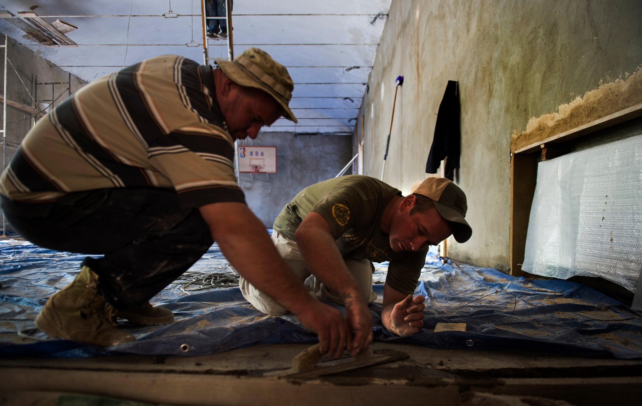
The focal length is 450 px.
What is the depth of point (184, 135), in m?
1.085
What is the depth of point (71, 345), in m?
1.240
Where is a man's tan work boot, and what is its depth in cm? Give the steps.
Pixel: (80, 314)
Edge pixels: (49, 297), (135, 340)
Apparent span = √((135 - 49)² + (340 - 297)²) = 96 px
Physical span ≈ 27.5 cm
Distance = focal length × physical span / apparent span = 450 × 27.5 / 96 = 128.9 cm
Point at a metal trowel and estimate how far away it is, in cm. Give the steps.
Pixel: (334, 367)
Edge pixels: (263, 374), (407, 354)
Apparent span = √((407 - 263)² + (374 - 354)²) = 145 px
Physical span ≈ 39.2 cm
Distance = focal length × physical span / apparent span = 450 × 39.2 / 145 = 121.7 cm
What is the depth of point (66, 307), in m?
1.276
